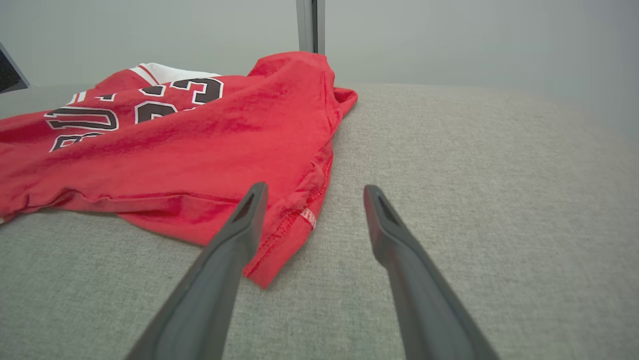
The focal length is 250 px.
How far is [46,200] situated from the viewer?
0.165 m

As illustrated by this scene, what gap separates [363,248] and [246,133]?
0.149 metres

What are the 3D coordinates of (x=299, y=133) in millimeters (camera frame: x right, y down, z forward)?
(-18, -39, 224)

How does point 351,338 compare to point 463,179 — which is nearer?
point 351,338

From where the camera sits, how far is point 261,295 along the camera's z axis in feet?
0.428

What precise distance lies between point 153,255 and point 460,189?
0.708 feet

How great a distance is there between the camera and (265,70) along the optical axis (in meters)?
0.296

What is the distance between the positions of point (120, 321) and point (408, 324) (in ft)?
0.477

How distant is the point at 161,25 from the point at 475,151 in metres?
0.786

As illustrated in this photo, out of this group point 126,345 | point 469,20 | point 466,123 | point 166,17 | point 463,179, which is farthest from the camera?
point 166,17

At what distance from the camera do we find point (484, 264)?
5.54 inches

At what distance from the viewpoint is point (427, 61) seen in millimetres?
595

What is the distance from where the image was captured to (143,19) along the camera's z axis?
0.626 metres

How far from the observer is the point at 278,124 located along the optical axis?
0.238 meters

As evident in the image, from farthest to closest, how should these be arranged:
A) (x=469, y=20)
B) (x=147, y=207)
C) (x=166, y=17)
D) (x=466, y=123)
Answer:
(x=166, y=17) → (x=469, y=20) → (x=466, y=123) → (x=147, y=207)

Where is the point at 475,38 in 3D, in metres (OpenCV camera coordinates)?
(0.355, -0.315, 0.549)

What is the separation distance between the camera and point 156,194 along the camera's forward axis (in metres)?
0.159

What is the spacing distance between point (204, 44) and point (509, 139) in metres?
0.716

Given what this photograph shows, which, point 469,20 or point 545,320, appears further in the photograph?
point 469,20

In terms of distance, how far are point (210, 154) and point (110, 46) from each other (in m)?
0.795

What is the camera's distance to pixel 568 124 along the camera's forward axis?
265 millimetres

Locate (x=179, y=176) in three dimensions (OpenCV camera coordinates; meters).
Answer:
(-0.101, 0.000, 0.175)

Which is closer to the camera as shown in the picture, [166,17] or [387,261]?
[387,261]
